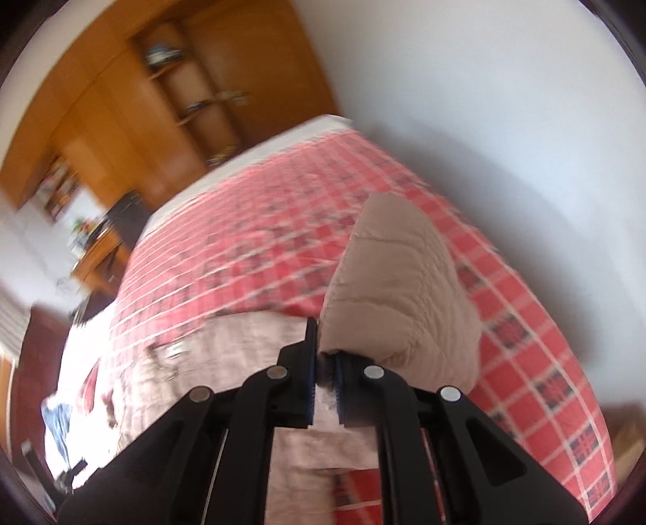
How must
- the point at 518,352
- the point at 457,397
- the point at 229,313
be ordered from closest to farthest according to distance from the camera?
the point at 457,397 < the point at 518,352 < the point at 229,313

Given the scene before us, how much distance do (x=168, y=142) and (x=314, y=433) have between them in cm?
207.6

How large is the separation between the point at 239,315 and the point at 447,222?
0.353 m

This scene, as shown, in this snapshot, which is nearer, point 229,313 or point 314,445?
point 314,445

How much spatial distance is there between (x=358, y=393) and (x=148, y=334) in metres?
0.547

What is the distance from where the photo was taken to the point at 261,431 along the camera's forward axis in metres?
0.051

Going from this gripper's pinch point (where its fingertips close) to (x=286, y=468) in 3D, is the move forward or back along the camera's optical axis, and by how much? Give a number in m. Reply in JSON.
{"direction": "forward", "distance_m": 0.071}

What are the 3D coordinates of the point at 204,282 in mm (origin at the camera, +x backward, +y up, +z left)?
(-458, -30, 242)

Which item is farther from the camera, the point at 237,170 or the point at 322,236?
the point at 237,170

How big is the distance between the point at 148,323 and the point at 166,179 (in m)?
1.697

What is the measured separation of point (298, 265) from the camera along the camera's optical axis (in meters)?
0.396

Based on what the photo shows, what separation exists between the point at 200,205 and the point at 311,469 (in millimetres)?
793

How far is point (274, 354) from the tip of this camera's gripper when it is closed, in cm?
20.6

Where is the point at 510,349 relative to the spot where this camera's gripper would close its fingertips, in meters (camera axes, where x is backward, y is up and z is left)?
(-0.073, -0.054, -0.201)

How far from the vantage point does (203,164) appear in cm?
169.5

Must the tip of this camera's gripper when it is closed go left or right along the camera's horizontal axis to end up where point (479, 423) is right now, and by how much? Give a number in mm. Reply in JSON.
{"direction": "right", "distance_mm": 44}

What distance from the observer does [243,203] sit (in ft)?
2.003

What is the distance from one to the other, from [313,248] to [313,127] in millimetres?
588

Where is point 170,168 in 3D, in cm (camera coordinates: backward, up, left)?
(-159.2, 79.0, 124.0)

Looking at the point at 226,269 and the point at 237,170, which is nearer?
the point at 226,269

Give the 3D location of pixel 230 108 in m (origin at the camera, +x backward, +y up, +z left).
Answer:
(-1.693, 1.360, 0.809)

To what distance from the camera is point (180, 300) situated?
17.79 inches

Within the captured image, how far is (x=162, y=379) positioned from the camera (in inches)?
13.40

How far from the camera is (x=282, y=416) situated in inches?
2.54

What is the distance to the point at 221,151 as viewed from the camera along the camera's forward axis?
1792mm

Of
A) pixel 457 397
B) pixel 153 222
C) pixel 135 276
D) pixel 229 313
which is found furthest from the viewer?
pixel 153 222

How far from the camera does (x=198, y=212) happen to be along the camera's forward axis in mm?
704
